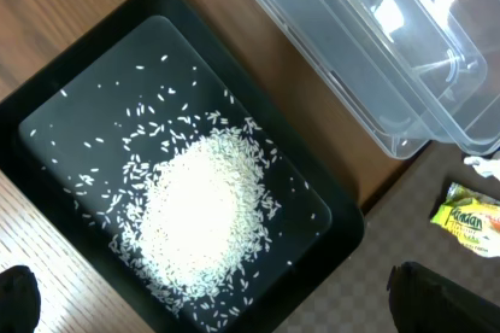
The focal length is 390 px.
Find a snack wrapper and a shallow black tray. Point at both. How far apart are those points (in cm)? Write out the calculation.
Snack wrapper: pixel (499, 231), depth ≈ 37.6 cm
Shallow black tray: pixel (59, 107), depth ≈ 32.5 cm
Gap across the image ≈ 42.2 cm
Depth gap = 37.6 - 32.5 = 5.1 cm
Straight-line distance = √(gap across the image² + depth gap²) = √(42.2² + 5.1²) = 42.5 cm
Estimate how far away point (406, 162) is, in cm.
37.5
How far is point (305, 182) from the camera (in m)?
0.357
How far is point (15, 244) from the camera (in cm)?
32.0
